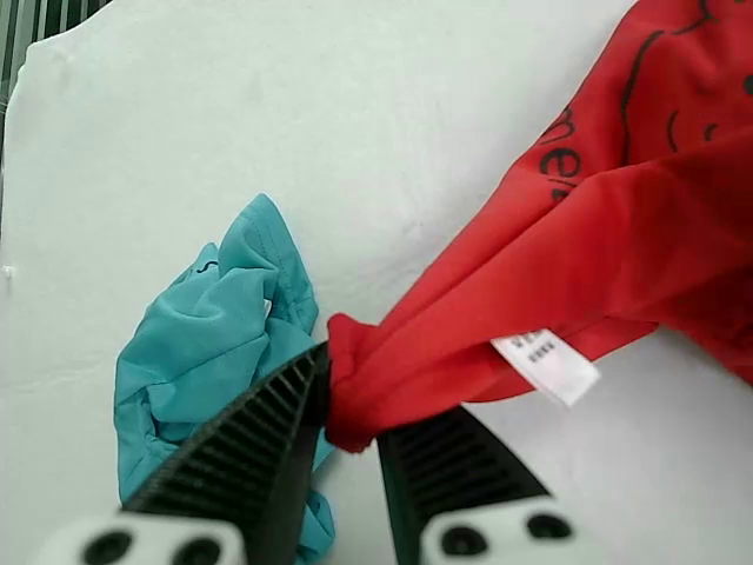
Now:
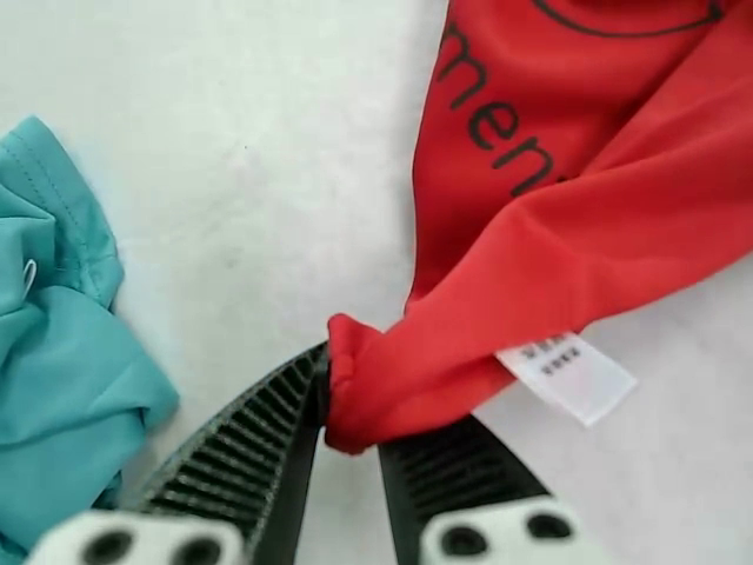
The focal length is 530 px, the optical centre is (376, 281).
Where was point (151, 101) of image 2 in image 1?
[344, 185]
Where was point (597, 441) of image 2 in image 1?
[698, 462]
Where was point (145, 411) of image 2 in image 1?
hidden
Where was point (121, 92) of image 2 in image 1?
[320, 176]
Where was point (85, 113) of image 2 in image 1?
[290, 189]
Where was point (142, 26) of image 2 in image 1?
[339, 128]
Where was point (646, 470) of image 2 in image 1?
[735, 485]
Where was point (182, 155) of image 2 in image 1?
[368, 227]
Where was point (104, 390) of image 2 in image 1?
hidden
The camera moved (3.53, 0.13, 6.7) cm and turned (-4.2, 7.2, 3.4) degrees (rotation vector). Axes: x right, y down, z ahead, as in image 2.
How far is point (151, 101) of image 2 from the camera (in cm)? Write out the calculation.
Match in image 1: (344, 185)
Lens distortion: small
With the camera's turn undone = (344, 185) rotated by (4.2, -7.2, -3.4) degrees = (268, 146)
Disparity in x = 268 - 151 = 117 px
Pixels from centre = 268 - 376 = -108 px
Depth = (focal length * move right - pixels from centre * move ahead) / disparity = (530 * 3.53 - (-108) * 6.7) / 117 = (1870.9 - (-723.6)) / 117 = 2594.5 / 117 = 22.2 cm
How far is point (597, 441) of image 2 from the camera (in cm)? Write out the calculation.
Match in image 1: (698, 462)
Lens distortion: small
With the camera's turn undone = (698, 462) rotated by (4.2, -7.2, -3.4) degrees = (616, 394)
Disparity in y = 394 - 441 = -47 px
Pixels from centre = 394 - 281 = 113 px
Depth = (focal length * move down - pixels from centre * move ahead) / disparity = (530 * 0.13 - 113 * 6.7) / (-47) = (68.9 - 757.1) / (-47) = -688.2 / (-47) = 14.6 cm
